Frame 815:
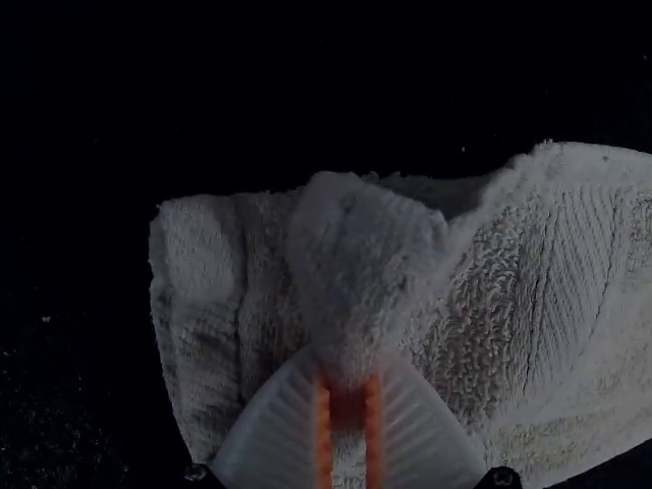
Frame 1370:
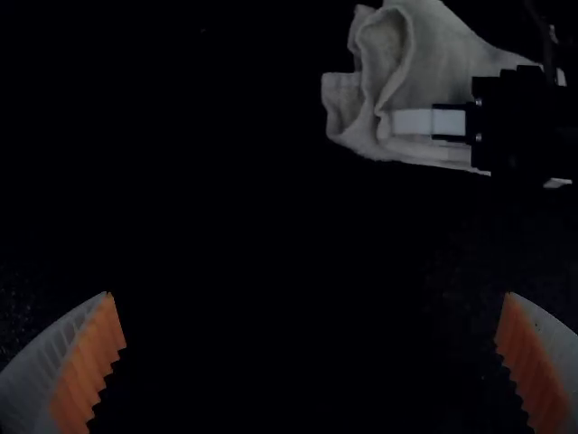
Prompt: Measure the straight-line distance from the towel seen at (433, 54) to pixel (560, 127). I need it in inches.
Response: roughly 4.9in

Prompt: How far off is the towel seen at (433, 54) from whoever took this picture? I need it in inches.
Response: roughly 13.0in

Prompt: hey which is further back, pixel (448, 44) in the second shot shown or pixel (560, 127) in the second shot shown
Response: pixel (448, 44) in the second shot shown

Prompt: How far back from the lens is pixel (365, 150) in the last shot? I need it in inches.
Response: roughly 13.0in

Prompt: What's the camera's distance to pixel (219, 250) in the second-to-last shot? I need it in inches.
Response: roughly 4.8in

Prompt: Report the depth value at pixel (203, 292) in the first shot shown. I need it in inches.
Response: roughly 4.8in

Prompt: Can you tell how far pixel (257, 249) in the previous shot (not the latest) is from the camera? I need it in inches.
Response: roughly 5.0in

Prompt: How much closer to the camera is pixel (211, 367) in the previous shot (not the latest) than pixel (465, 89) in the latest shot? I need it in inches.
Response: 8.4in

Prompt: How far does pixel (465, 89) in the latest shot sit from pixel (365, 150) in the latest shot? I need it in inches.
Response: roughly 3.6in

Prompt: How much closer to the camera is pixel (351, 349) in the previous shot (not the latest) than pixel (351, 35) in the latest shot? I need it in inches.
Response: 7.8in

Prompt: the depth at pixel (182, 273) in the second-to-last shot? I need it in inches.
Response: roughly 4.7in

